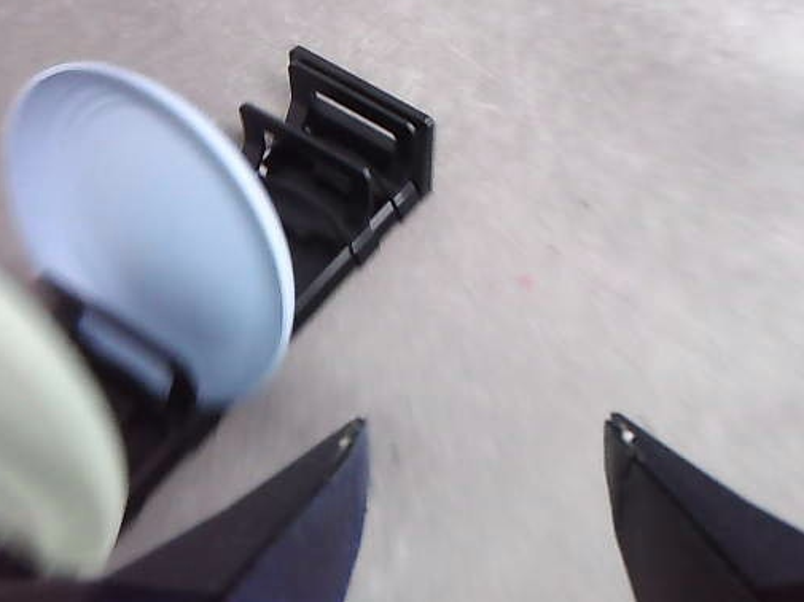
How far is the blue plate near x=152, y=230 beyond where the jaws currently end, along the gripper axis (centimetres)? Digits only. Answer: 28.1
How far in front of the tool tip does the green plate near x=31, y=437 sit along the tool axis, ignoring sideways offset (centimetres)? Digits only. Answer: 20.1
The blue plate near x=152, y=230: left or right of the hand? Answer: left
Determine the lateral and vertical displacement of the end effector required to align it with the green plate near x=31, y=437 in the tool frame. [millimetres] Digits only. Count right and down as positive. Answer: -229, 123
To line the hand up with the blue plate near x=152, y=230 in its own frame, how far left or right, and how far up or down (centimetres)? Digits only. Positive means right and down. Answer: -19.0, 3.8
